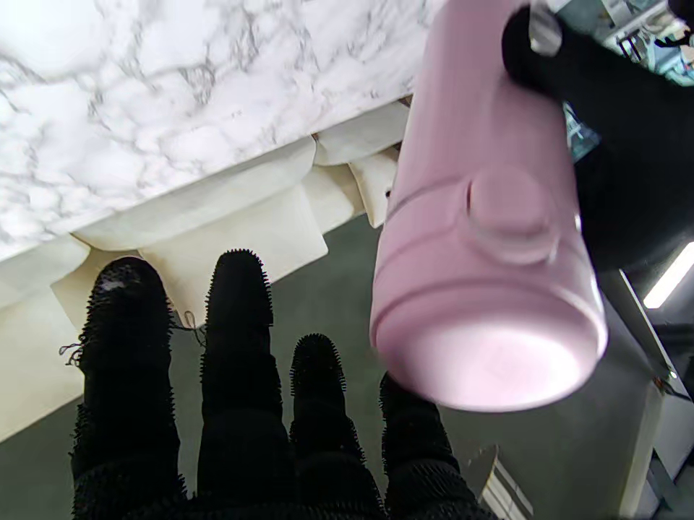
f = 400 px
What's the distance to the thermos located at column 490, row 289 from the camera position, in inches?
3.5 inches
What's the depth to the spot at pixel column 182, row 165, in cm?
43.0 centimeters
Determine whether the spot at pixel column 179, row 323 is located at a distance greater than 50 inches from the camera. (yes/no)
no
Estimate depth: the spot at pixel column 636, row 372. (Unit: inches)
46.5 inches
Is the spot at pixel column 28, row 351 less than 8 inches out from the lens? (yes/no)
no
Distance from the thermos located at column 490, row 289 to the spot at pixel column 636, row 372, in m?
1.403 meters
